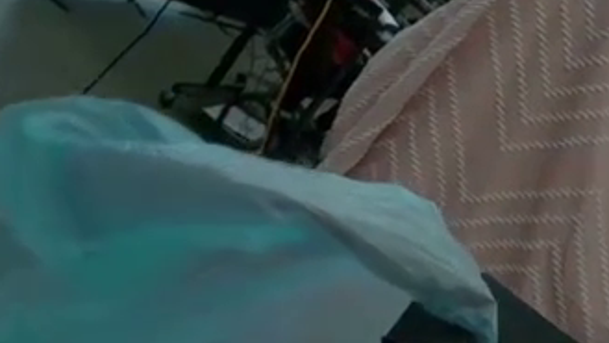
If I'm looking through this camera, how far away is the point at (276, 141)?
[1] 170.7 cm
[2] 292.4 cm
2
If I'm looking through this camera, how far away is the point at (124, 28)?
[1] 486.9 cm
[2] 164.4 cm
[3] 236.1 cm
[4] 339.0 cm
4
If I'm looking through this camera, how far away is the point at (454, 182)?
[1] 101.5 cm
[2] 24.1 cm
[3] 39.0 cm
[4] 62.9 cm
1
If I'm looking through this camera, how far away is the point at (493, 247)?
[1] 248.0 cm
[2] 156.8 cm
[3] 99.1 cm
3
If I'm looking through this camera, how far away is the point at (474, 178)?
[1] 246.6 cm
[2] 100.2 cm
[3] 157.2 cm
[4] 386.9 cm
2
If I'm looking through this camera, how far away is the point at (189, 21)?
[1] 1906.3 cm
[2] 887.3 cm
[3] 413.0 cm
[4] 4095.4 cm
3
